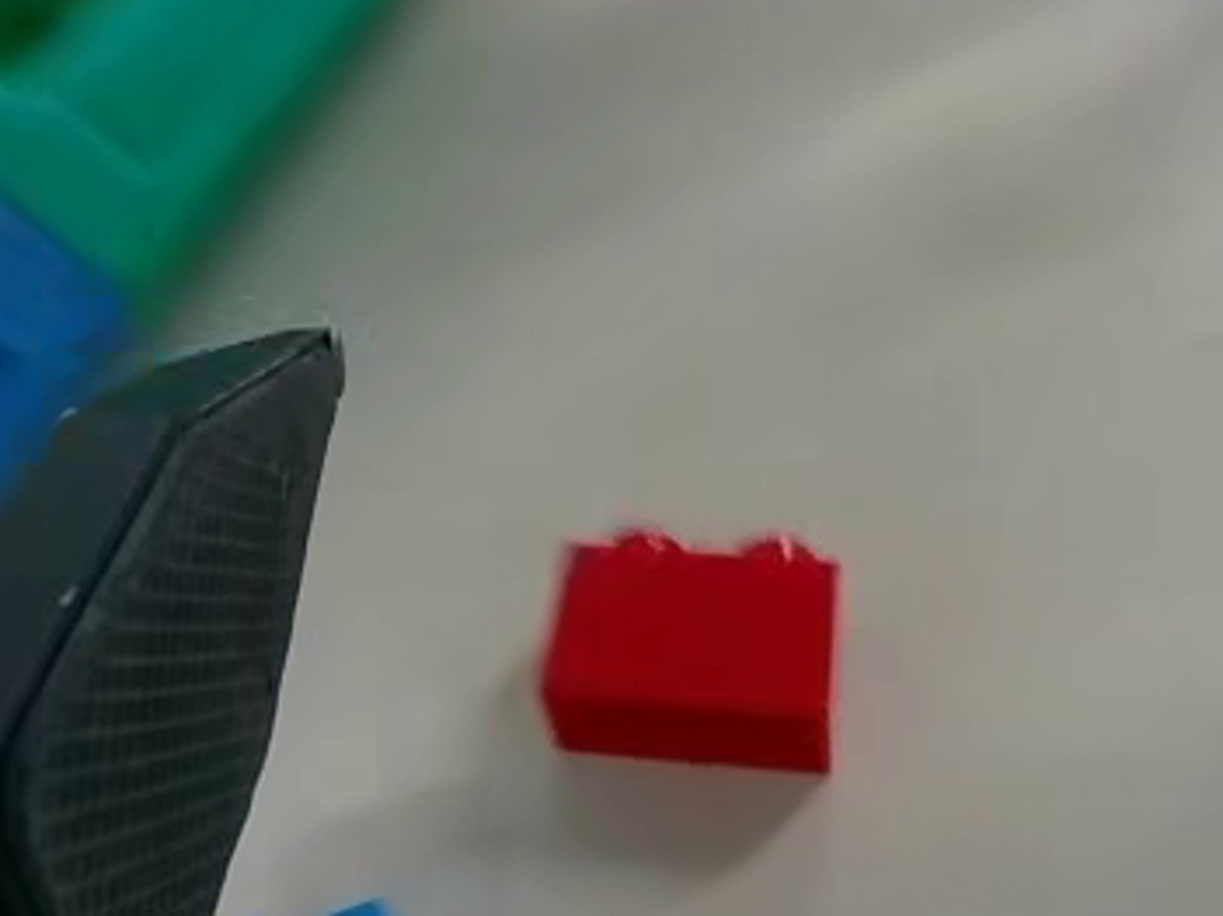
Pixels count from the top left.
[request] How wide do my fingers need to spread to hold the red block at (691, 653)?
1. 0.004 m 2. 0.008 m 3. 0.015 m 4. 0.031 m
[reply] 4.
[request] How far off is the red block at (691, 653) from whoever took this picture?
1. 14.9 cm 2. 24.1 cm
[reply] 1.
